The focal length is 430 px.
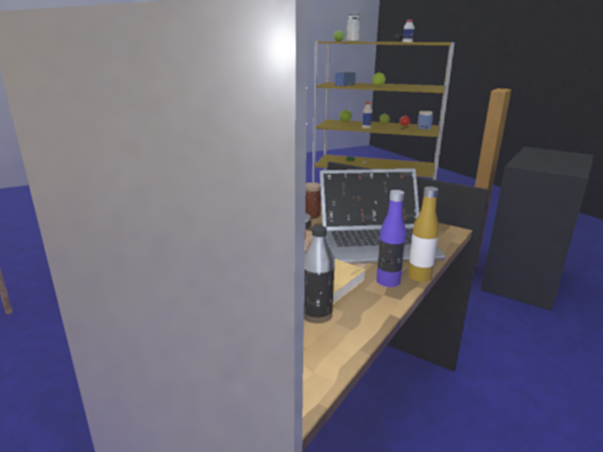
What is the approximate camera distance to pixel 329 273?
0.861 meters

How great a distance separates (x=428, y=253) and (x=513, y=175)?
46.56 inches

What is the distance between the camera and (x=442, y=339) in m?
1.655

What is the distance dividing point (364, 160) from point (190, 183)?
2.330 m

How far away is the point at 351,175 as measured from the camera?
135.0 cm

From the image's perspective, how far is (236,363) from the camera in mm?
608

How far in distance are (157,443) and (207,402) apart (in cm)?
25.3

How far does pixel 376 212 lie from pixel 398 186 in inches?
4.32

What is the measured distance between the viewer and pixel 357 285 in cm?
104.2

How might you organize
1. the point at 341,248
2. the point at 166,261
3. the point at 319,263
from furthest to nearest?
the point at 341,248
the point at 319,263
the point at 166,261

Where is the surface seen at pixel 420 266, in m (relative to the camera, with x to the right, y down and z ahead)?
(0.291, 0.100, 1.048)

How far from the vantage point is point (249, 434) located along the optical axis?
0.648m

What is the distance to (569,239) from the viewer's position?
191.5cm

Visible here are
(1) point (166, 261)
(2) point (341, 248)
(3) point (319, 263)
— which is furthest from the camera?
(2) point (341, 248)

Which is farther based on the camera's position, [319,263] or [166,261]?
[319,263]

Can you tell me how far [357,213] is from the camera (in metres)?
1.335

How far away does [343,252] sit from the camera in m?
1.177

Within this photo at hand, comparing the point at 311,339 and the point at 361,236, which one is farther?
the point at 361,236

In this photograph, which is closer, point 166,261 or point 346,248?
point 166,261

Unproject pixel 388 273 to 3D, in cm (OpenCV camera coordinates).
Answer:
(20.8, 11.3, 102.3)

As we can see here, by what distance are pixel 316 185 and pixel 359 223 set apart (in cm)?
20.1

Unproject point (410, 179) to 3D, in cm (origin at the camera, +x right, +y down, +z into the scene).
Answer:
(34.6, -14.8, 136.7)

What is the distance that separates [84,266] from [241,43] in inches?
21.62
